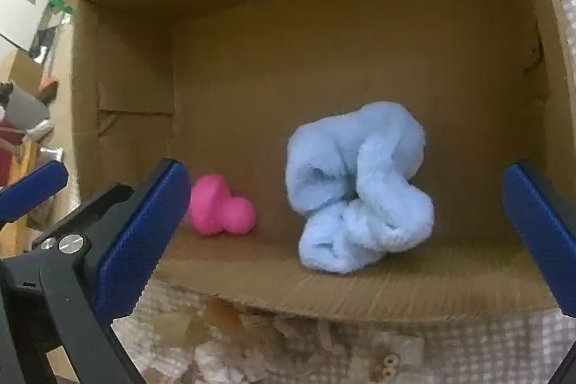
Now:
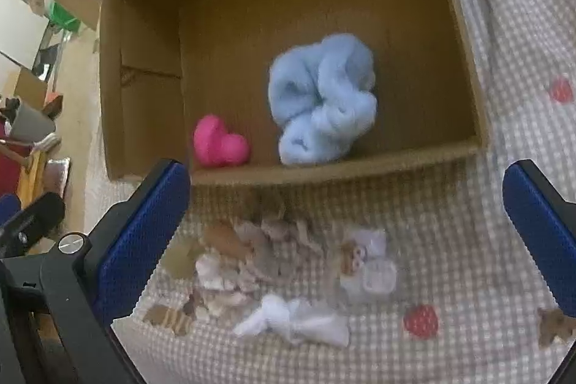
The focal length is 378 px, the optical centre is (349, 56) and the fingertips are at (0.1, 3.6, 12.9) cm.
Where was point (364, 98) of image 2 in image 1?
[418, 207]
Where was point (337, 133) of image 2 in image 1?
[380, 247]
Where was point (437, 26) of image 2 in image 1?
[504, 92]
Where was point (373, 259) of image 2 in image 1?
[407, 369]
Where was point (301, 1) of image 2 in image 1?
[328, 39]
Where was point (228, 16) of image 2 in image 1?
[232, 46]
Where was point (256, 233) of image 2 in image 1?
[267, 329]
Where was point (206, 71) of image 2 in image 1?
[204, 110]
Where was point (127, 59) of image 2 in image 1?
[105, 101]
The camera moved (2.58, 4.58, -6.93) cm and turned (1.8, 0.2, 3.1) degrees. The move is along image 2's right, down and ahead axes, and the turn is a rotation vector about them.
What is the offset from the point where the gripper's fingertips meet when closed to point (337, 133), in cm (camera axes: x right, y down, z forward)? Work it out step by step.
Same point in image 1: (380, 247)
Lens distortion: too large to triangulate
Depth ≈ 22.6 cm
Right of the camera = (x - centre x) × depth / focal length = (337 - 349) × 22.6 / 378 = -0.7 cm
Down from the camera = (y - centre y) × depth / focal length = (133 - 56) × 22.6 / 378 = 4.6 cm
Offset = (right, down, depth) - fingertips = (-0.7, 4.6, 22.6) - (0.1, 3.6, 12.9) = (-0.8, 1.0, 9.7) cm
Between the fingers? no
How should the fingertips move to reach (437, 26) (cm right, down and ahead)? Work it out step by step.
Same point in image 1: (504, 92)
Lens distortion: small
Corrected for the turn = (504, 92) rotated by (-1.8, -0.2, -3.1) degrees = (505, 96)
Shift in y = 96 - 26 = 70 px
Pixels from centre = 96 - 56 = 40 px
Depth = (focal length × move down - pixels from centre × move ahead) / shift = (378 × 4.58 - 40 × (-6.93)) / 70 = (1731.24 - (-277.2)) / 70 = 2008.44 / 70 = 28.7 cm
Right of the camera = (x - centre x) × depth / focal length = (437 - 349) × 28.7 / 378 = 6.7 cm
Down from the camera = (y - centre y) × depth / focal length = (26 - 56) × 28.7 / 378 = -2.3 cm
Offset = (right, down, depth) - fingertips = (6.7, -2.3, 28.7) - (0.1, 3.6, 12.9) = (6.6, -5.9, 15.8) cm
Between the fingers? no
